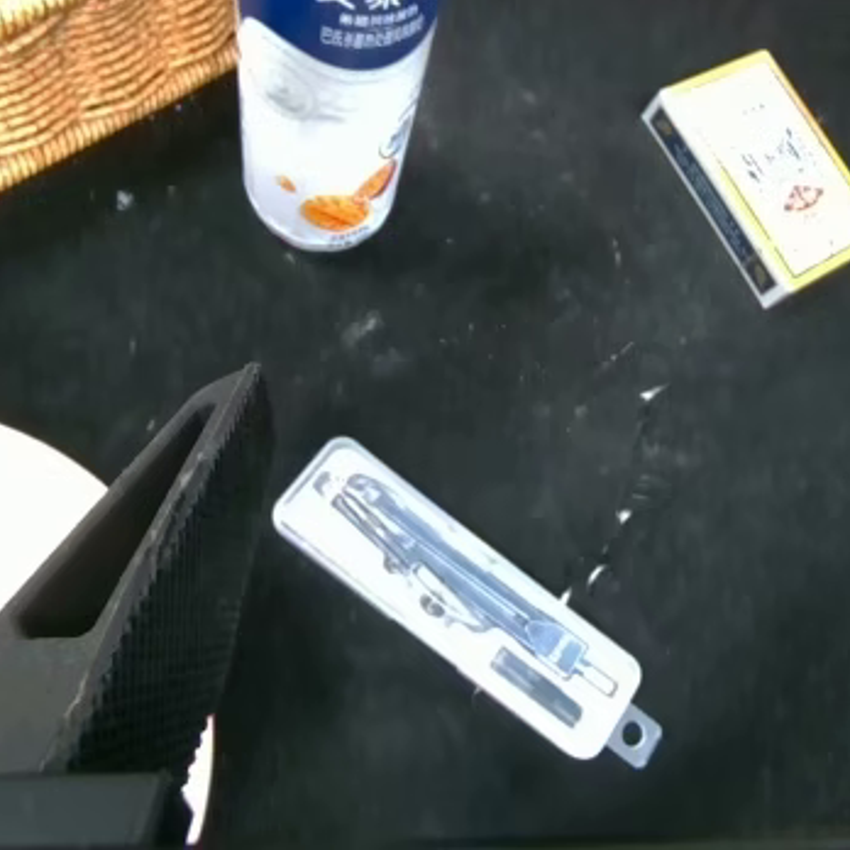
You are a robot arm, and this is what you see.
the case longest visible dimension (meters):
0.127
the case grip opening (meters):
0.036
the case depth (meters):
0.245
